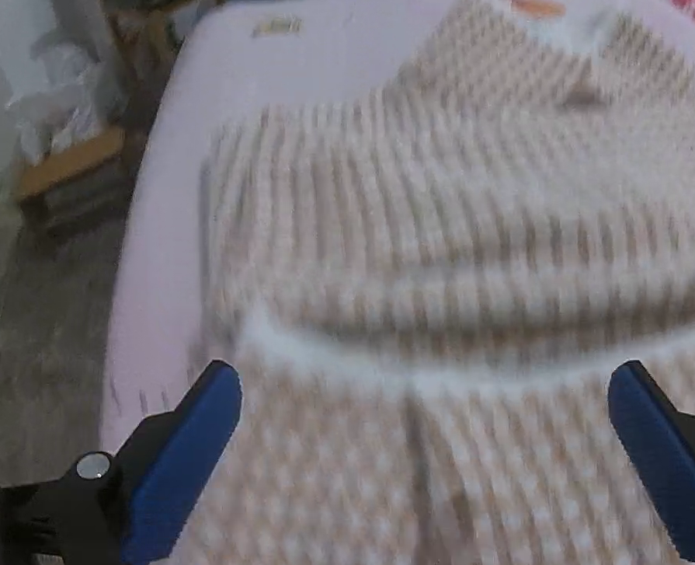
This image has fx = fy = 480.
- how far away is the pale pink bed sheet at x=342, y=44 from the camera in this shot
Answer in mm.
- It's 441 millimetres away.
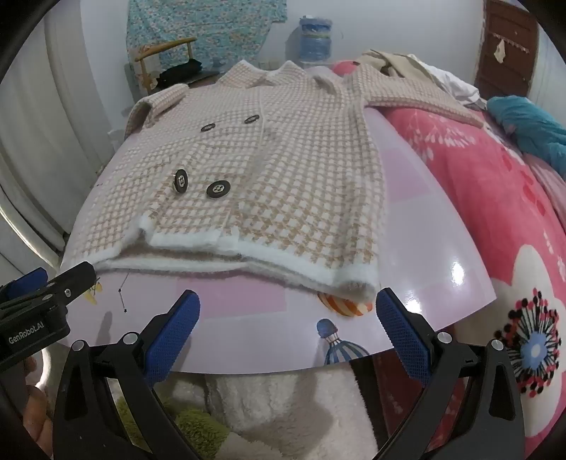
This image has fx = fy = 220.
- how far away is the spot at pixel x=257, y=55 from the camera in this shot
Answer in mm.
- It's 1301 millimetres away.
